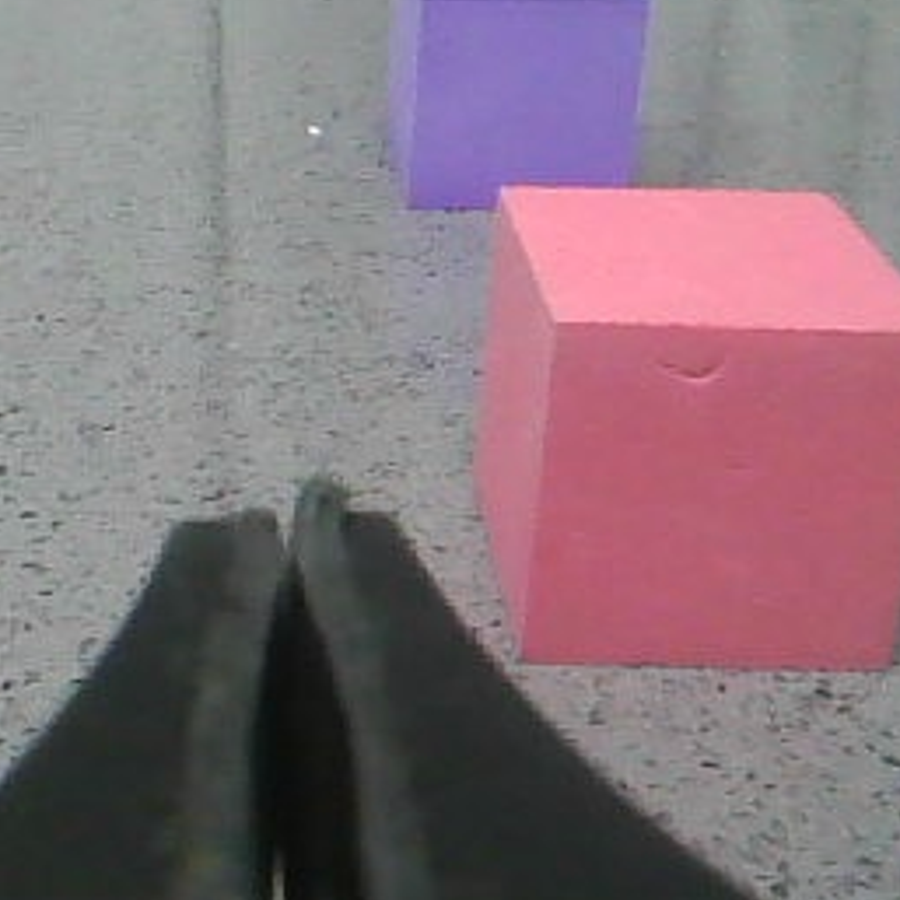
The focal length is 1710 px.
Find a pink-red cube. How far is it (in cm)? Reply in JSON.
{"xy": [716, 369], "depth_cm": 25.3}
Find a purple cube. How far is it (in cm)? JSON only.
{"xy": [513, 89], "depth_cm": 45.3}
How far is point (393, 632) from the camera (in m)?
0.10
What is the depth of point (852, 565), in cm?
26.6
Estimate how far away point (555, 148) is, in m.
0.46
